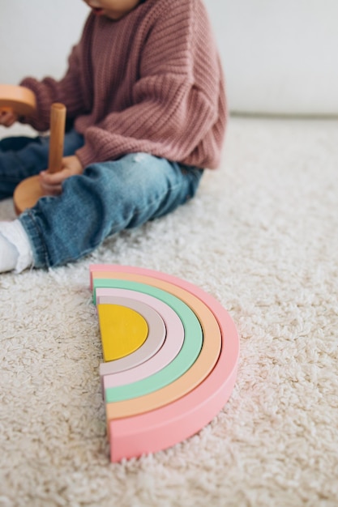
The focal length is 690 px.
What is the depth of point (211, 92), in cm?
107.5
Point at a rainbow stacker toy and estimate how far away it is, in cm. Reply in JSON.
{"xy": [160, 357], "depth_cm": 77.6}
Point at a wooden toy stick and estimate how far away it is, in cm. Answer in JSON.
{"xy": [54, 164], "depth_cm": 104.8}
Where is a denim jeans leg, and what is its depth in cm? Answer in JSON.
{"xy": [105, 205], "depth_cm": 96.2}
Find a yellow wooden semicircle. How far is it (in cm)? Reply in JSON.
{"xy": [120, 330], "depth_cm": 81.3}
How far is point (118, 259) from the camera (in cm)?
100.5
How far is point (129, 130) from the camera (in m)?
1.05
